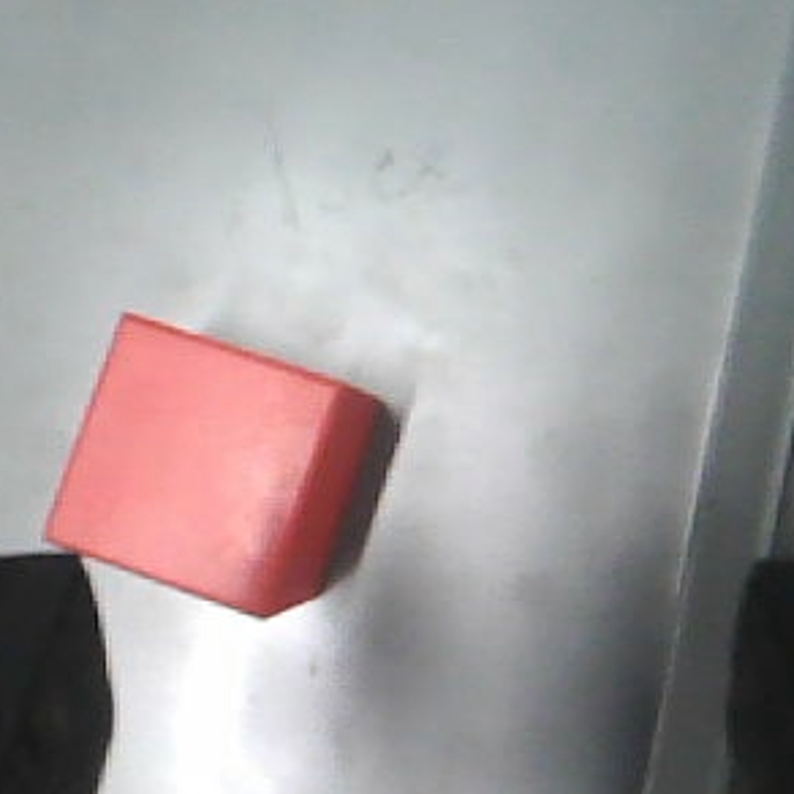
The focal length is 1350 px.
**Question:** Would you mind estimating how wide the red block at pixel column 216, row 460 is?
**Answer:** Roughly 4.1 cm.

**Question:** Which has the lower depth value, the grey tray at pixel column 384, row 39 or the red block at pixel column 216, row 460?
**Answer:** The red block is closer.

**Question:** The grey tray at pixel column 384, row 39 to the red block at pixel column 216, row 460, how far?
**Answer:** Around 8.8 cm.

